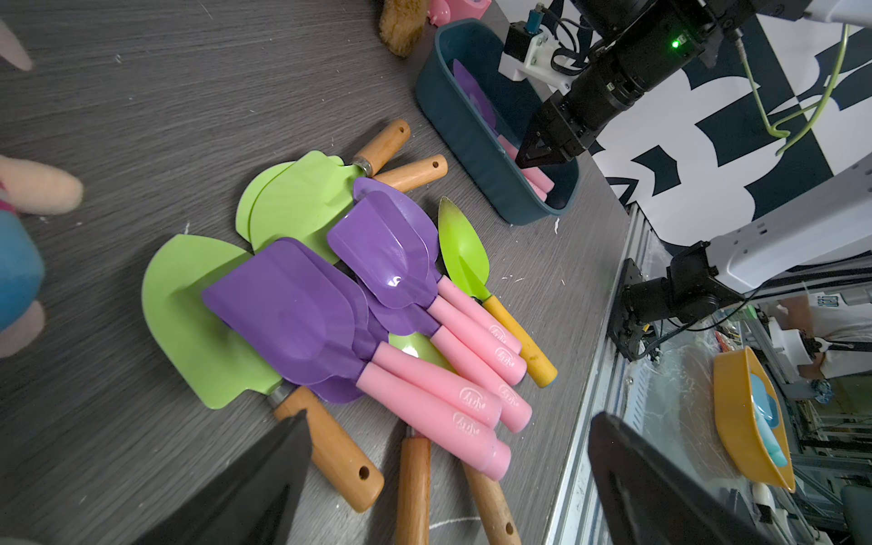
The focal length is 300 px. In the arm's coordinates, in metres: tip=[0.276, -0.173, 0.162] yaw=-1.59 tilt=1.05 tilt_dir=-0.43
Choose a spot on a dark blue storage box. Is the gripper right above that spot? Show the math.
Dark blue storage box: at (468, 42)
Going straight down, the gripper lands at: (330, 426)
Gap right in the image ≈ 0.105 m
Gap up in the image ≈ 0.424 m
Image right, in the arm's axes = (cos(yaw), sin(yaw)) = (cos(-1.59), sin(-1.59)) = (-0.019, -1.000)
Image up, in the arm's axes = (-sin(yaw), cos(yaw)) = (1.000, -0.019)
Move = gap right * image right + gap up * image up = 0.105 * (-0.019, -1.000) + 0.424 * (1.000, -0.019) = (0.422, -0.113) m
Target = tip + move = (0.276, -0.173) + (0.422, -0.113) = (0.698, -0.286) m
Length of the move = sqrt(0.422^2 + (-0.113)^2) = 0.437 m
Lined up (within 0.02 m)? 0.437 >= 0.02, so no
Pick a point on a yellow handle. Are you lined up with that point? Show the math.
Yellow handle: at (540, 369)
Going straight down, the gripper lands at: (330, 426)
Gap right in the image ≈ 0.197 m
Gap up in the image ≈ 0.045 m
Image right, in the arm's axes = (cos(yaw), sin(yaw)) = (cos(-1.59), sin(-1.59)) = (-0.019, -1.000)
Image up, in the arm's axes = (-sin(yaw), cos(yaw)) = (1.000, -0.019)
Move = gap right * image right + gap up * image up = 0.197 * (-0.019, -1.000) + 0.045 * (1.000, -0.019) = (0.041, -0.198) m
Target = tip + move = (0.276, -0.173) + (0.041, -0.198) = (0.317, -0.371) m
Length of the move = sqrt(0.041^2 + (-0.198)^2) = 0.202 m
Lined up (within 0.02 m)? 0.202 >= 0.02, so no
